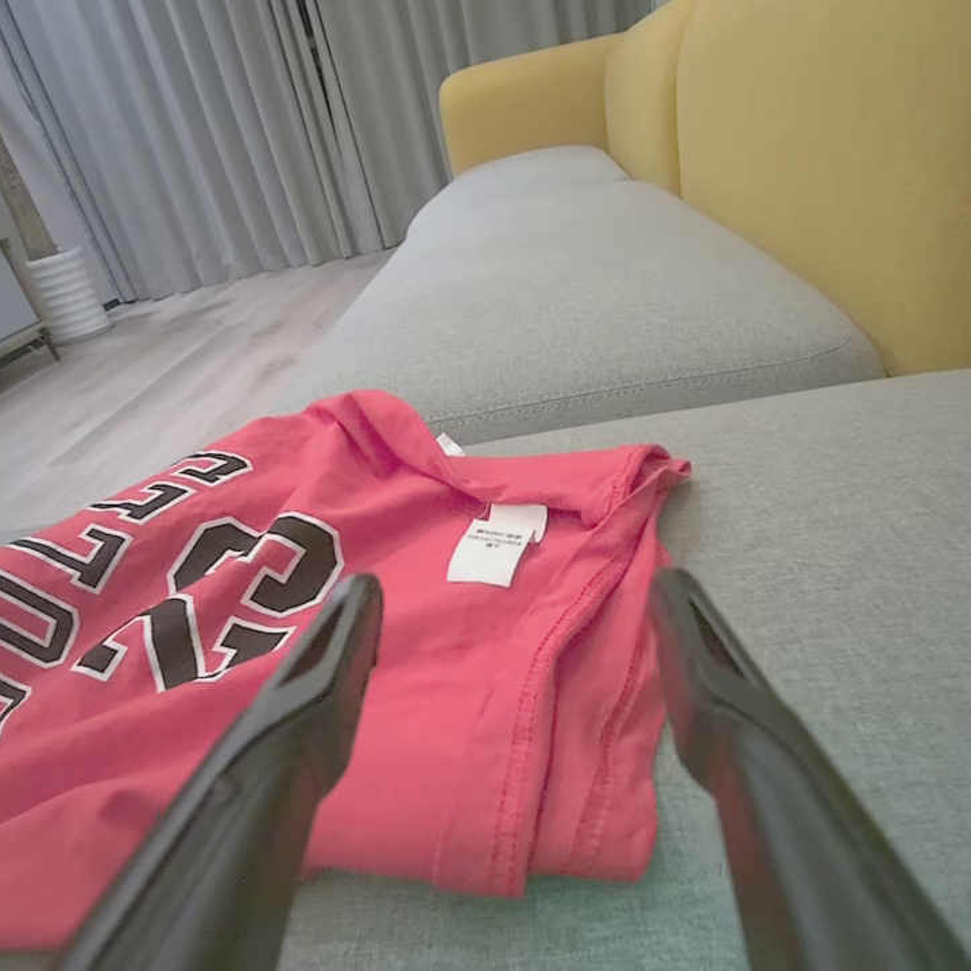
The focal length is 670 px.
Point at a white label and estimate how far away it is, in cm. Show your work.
Location: (490, 548)
Opposite edges: (455, 549), (519, 558)
Size in the image = √((519 − 455)² + (558 − 549)²) = 65 px
Physical size ≈ 2.5 cm
Distance from the camera = focal length × physical size ÷ size in the image = 670 × 2.5 ÷ 65 = 25.8 cm
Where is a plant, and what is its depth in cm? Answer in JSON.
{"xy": [23, 211], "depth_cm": 276.2}
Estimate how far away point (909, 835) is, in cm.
15.4
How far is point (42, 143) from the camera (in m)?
3.160
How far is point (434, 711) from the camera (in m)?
0.192
